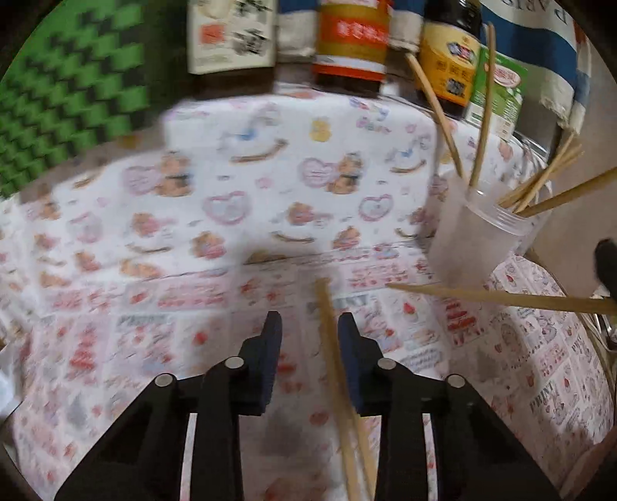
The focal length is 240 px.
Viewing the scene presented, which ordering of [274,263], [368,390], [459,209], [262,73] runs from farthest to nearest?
1. [274,263]
2. [459,209]
3. [262,73]
4. [368,390]

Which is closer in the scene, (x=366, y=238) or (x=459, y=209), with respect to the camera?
(x=459, y=209)

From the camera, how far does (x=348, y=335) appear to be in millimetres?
102

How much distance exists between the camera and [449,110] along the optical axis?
16.7cm

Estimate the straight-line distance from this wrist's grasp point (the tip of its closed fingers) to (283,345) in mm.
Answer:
50

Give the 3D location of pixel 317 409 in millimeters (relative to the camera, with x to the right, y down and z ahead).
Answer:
(7, 100, 133)

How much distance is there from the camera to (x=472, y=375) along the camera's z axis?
14.3cm

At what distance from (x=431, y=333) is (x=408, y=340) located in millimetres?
25

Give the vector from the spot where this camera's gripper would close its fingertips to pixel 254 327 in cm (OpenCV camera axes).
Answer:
(-4.1, 2.0, 4.5)

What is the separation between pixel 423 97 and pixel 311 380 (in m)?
0.273

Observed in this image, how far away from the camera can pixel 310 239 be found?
0.223 metres

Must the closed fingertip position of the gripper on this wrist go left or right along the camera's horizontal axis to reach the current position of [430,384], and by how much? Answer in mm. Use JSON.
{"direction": "right", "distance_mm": 44}

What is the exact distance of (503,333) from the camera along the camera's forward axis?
16.9 cm

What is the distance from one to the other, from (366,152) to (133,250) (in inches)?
8.50

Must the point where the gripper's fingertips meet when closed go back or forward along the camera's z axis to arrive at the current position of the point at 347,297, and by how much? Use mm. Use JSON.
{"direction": "forward", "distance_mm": 71}

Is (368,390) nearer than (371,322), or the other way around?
(368,390)

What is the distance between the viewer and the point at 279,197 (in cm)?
18.2

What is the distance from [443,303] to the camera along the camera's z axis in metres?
0.198

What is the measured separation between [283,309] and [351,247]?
0.333 ft

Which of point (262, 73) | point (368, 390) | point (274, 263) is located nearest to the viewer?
point (368, 390)

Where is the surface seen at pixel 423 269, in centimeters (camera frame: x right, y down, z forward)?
(12.4, 1.3, 23.1)

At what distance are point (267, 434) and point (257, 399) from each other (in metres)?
0.086

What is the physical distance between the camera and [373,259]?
0.237 m

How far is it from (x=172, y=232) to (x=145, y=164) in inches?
2.53

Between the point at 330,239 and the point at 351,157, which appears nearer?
the point at 351,157

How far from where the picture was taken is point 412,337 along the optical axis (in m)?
0.173

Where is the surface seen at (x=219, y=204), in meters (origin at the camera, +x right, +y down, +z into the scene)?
(-0.067, -0.041, 0.171)
